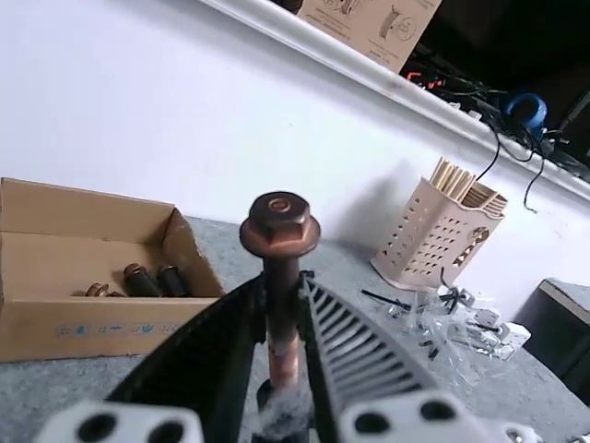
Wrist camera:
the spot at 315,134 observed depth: 551 mm.
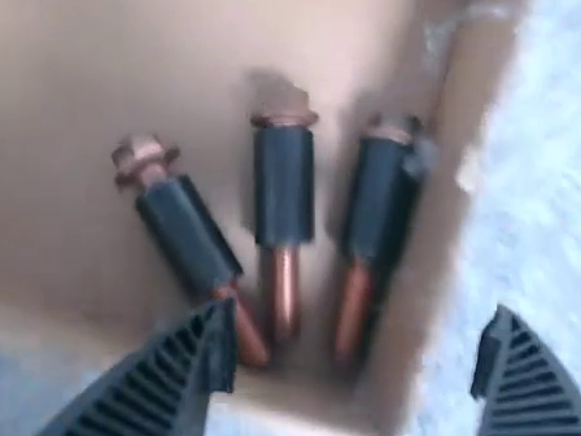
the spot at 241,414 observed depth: 129 mm.
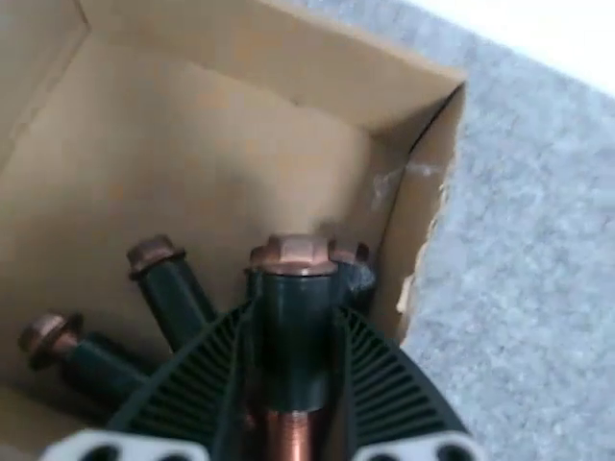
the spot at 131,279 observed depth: 165 mm.
